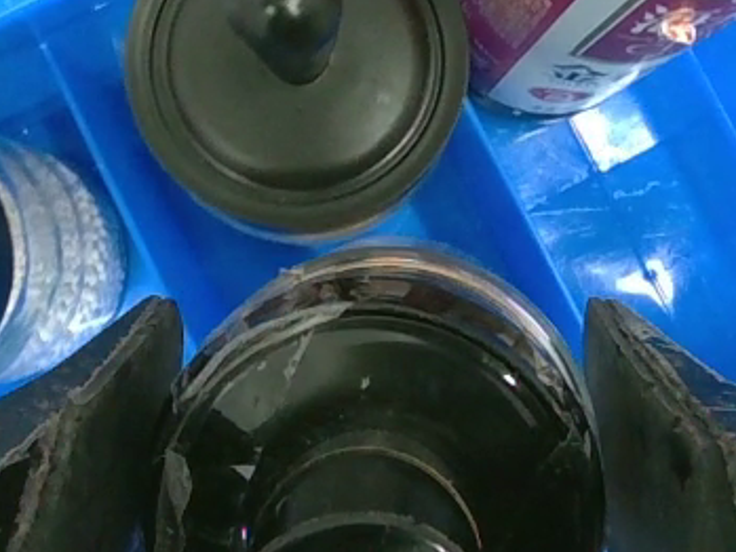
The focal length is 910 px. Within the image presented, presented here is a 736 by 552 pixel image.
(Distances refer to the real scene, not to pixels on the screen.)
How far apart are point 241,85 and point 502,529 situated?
0.299 feet

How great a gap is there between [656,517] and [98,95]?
16.8cm

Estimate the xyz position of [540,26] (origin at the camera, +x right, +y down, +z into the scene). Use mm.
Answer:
(34, -49, 173)

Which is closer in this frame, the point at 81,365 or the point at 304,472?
the point at 304,472

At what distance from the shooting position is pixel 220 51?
0.520 feet

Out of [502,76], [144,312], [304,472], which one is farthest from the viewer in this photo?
[502,76]

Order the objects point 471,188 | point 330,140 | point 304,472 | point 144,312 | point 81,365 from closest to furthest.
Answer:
point 304,472
point 81,365
point 144,312
point 330,140
point 471,188

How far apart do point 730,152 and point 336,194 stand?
0.524 feet

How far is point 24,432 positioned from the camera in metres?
0.092

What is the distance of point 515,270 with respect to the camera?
25.4 centimetres

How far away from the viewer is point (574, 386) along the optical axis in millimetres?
123

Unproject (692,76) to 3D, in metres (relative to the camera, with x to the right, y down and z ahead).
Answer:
(0.099, -0.061, 0.272)

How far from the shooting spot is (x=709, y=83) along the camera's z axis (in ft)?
0.888

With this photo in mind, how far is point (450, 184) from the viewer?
0.269 meters

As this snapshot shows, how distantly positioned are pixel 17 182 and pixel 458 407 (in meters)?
0.136

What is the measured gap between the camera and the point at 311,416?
101mm

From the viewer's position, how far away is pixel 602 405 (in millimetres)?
137

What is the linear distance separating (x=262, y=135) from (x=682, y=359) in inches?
3.21

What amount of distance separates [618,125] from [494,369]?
18.8 centimetres

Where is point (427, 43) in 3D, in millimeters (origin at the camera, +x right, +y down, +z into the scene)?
(11, -42, 160)

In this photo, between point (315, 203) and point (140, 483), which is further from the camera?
point (315, 203)

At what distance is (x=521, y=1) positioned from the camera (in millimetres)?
168
